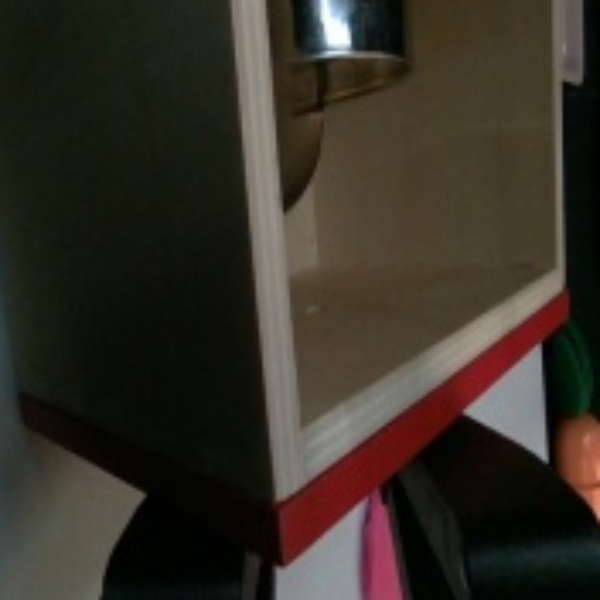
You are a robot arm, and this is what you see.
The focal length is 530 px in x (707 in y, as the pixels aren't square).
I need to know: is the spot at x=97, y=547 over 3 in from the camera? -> Yes.
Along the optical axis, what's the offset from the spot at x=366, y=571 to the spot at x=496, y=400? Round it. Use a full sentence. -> Along the viewing axis, the spot at x=496, y=400 lies beyond the spot at x=366, y=571 by 4 in.
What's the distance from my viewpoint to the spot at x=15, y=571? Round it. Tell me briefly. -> The camera depth at the spot at x=15, y=571 is 5 in.
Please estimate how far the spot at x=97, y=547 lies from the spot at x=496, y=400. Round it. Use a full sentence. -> As the crow flies, the spot at x=97, y=547 to the spot at x=496, y=400 is 9 in.
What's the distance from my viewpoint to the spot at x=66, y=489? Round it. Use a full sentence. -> The distance from the camera to the spot at x=66, y=489 is 5 in.
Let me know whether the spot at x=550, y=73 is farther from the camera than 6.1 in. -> No.
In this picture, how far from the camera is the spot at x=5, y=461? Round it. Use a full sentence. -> The estimated depth of the spot at x=5, y=461 from the camera is 4 in.
